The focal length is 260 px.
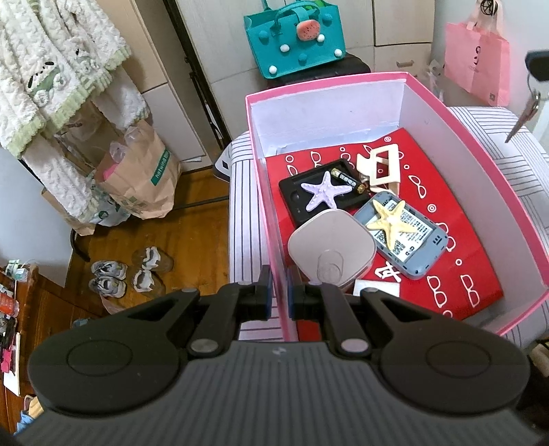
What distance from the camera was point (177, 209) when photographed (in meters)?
1.212

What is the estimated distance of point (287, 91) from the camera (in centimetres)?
26.7

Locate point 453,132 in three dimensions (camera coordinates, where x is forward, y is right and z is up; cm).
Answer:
(20.9, 18.1, 8.2)

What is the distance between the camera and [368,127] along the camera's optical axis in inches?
12.53

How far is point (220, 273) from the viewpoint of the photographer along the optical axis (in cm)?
98.7

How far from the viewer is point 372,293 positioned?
0.088 metres

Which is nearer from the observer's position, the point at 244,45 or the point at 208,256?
the point at 244,45

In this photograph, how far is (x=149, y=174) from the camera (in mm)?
895

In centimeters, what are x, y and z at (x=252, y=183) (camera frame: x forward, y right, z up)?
(33.6, -3.2, 3.8)

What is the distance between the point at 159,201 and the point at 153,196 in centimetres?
3.7

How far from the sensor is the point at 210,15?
0.652 meters

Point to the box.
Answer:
(501, 186)

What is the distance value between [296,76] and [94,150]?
1032 millimetres

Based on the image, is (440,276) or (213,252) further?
(213,252)

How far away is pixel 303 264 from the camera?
0.225 metres

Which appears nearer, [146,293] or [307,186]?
[307,186]

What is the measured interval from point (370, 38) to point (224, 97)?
658 mm

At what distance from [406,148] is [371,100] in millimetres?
76
